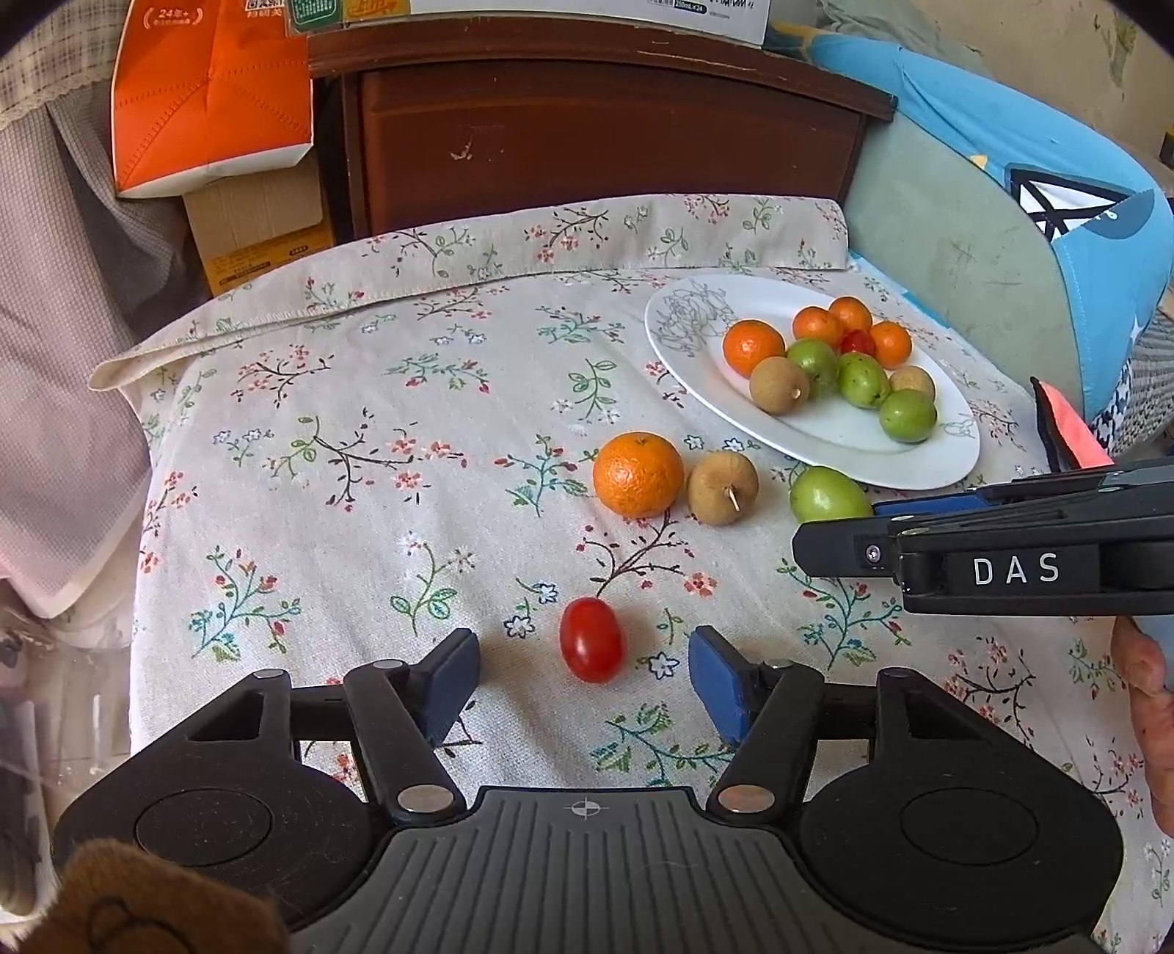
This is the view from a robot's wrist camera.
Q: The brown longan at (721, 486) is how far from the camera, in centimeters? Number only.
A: 19.4
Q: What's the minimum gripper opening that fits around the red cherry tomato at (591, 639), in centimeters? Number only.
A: 2.0
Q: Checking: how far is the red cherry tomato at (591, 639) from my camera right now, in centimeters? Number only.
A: 15.7
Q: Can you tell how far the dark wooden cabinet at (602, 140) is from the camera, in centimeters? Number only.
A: 32.5
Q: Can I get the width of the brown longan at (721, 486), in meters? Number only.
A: 0.027
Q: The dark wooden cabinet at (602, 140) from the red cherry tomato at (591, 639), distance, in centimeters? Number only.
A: 34.3
